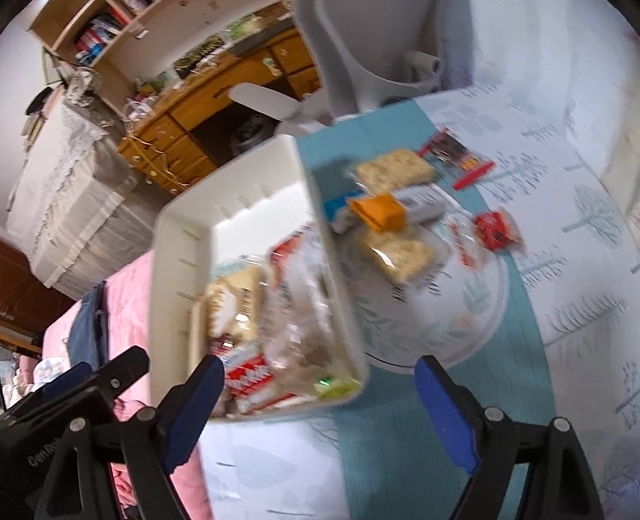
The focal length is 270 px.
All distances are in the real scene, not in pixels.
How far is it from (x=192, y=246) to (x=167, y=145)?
920mm

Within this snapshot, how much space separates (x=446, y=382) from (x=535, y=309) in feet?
0.699

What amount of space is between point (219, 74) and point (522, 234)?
3.546 ft

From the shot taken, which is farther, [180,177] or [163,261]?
[180,177]

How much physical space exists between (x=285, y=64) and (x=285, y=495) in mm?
1194

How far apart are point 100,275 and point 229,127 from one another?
131.3 centimetres

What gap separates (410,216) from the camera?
0.863 feet

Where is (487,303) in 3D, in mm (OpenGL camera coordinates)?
(170, -40, -233)

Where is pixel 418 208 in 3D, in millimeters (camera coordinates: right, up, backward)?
(102, 55, -264)

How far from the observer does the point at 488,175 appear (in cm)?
28.9

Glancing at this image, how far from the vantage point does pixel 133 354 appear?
0.396 feet

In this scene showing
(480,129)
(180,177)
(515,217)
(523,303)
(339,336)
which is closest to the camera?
(339,336)

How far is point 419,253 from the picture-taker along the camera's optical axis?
25.6cm

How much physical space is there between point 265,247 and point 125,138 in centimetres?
117.6

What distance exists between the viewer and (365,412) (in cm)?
23.4

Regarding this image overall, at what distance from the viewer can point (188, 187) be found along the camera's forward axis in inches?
49.56

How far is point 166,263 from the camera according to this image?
1.151 feet

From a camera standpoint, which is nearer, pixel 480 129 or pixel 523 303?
pixel 523 303

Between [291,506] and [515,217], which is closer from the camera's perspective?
[291,506]

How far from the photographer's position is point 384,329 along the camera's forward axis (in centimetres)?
26.4

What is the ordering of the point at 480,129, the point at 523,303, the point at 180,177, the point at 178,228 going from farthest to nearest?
the point at 180,177
the point at 178,228
the point at 480,129
the point at 523,303

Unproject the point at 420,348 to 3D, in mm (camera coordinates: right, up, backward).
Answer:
(99, -86, -242)

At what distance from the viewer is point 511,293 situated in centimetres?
22.6
